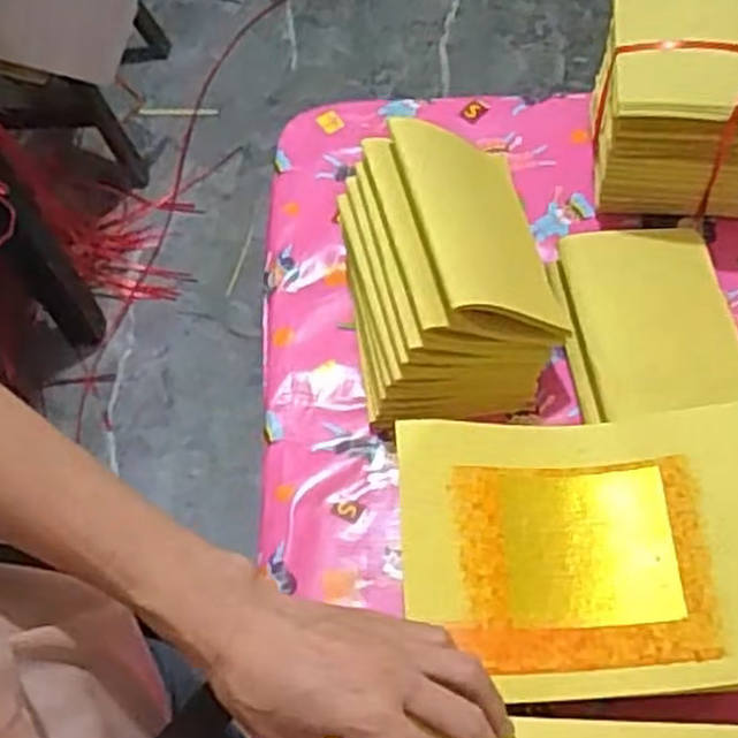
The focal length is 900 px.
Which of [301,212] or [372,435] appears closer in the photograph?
[372,435]

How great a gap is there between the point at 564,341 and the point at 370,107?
0.982ft

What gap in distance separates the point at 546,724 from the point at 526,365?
0.245 meters

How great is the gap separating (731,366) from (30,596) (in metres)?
0.450

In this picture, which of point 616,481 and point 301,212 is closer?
point 616,481

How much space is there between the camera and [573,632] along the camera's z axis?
49.4 centimetres

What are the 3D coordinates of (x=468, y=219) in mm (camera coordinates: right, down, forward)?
(65, -98, 584)

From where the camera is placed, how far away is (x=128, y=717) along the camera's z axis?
45.0 centimetres

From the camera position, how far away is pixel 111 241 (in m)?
1.649

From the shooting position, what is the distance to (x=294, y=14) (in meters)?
1.856

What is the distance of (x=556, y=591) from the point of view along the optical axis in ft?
1.655

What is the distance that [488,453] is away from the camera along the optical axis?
53.5 cm

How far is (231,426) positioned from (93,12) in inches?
26.36

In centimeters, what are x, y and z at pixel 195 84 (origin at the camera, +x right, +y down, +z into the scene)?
(-34.1, -56.3, 181.3)

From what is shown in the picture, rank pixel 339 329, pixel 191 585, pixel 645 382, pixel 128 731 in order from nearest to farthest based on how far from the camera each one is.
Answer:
1. pixel 191 585
2. pixel 128 731
3. pixel 645 382
4. pixel 339 329

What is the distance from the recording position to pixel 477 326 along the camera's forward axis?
563mm

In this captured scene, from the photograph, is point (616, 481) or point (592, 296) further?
point (592, 296)

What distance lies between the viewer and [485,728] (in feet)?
1.342

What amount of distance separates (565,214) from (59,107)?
106.8cm

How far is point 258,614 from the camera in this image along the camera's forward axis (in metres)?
0.408

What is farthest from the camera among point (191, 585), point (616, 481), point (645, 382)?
point (645, 382)

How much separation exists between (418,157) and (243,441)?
3.045ft

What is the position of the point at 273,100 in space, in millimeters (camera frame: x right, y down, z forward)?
(-183, -522, 1771)
